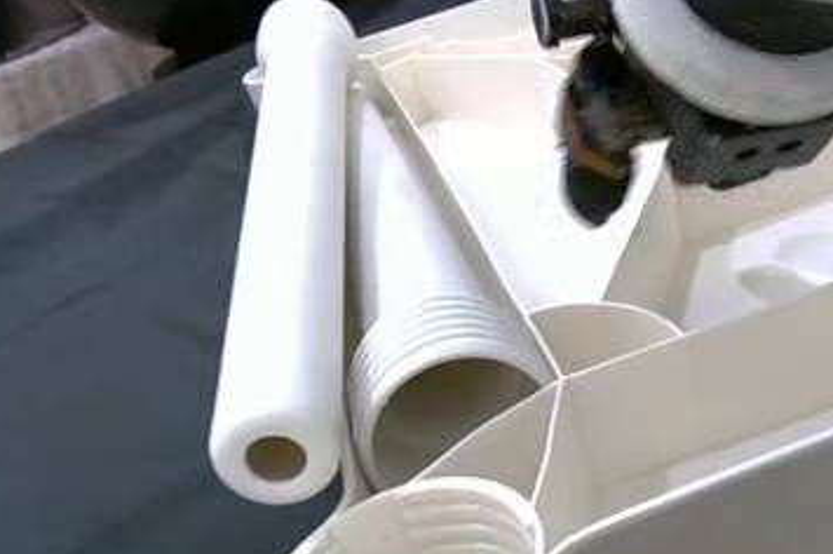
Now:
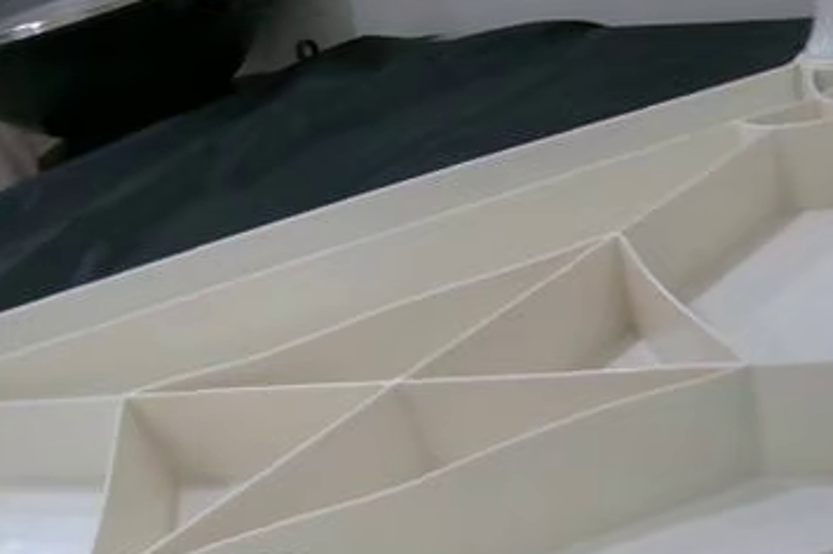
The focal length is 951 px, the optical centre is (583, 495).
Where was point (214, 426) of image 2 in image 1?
hidden
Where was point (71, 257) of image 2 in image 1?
[198, 162]
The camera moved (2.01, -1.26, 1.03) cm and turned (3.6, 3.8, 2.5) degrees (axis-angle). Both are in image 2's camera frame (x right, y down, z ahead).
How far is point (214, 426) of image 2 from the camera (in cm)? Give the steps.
In image 1: hidden, so can't triangulate
Depth by eye ≈ 26.8 cm
